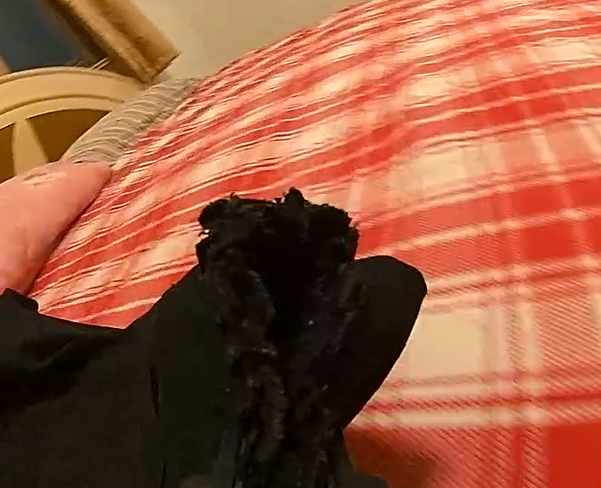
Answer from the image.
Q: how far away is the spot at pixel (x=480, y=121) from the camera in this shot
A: From the lens, the spot at pixel (x=480, y=121) is about 36.0 centimeters away.
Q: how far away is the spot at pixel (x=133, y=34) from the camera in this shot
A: From the lens, the spot at pixel (x=133, y=34) is about 173.3 centimeters away.
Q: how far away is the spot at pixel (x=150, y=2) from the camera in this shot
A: From the lens, the spot at pixel (x=150, y=2) is about 181.7 centimeters away.
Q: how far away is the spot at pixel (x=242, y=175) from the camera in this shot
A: From the lens, the spot at pixel (x=242, y=175) is about 56.2 centimeters away.
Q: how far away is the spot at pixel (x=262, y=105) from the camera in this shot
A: From the lens, the spot at pixel (x=262, y=105) is about 78.4 centimeters away.
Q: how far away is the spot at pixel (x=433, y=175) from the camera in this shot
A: From the lens, the spot at pixel (x=433, y=175) is about 33.9 centimeters away.
